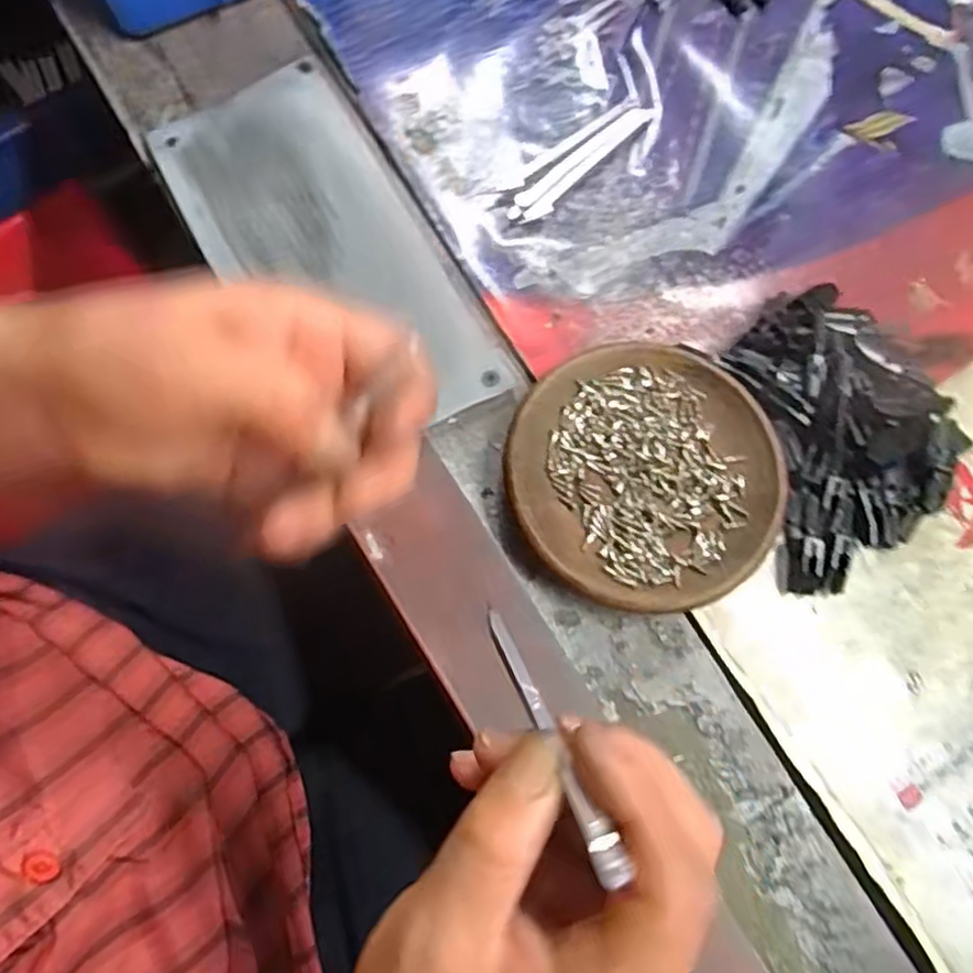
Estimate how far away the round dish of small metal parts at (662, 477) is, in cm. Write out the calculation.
Edge pixels: (503, 477), (788, 477)
Real size ≈ 12.2 cm
Apparent size = 788 − 503 = 285 px
Focal length ≈ 740 px
Depth = focal length × real size / apparent size = 740 × 12.2 / 285 = 31.7 cm
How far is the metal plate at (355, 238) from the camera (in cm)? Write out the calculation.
Edge pixels: (231, 97), (439, 422)
Real size ≈ 18.2 cm
Apparent size = √((439 − 231)² + (422 − 97)²) = 386 px
Depth = focal length × real size / apparent size = 740 × 18.2 / 386 = 34.9 cm
